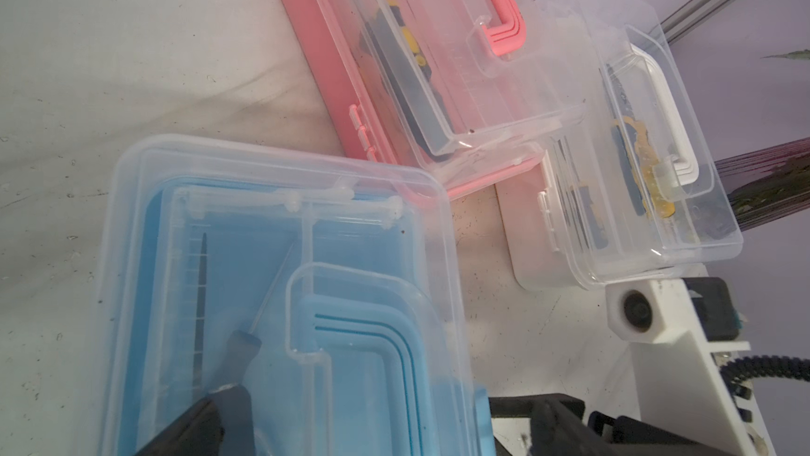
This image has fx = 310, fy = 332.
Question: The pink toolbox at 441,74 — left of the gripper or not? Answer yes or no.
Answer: no

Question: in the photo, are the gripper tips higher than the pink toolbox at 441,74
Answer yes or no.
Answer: No.

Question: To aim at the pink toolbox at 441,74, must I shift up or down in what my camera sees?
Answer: Up from the camera's view.

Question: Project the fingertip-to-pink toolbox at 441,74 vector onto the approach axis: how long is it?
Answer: I'd say 17.1 cm.

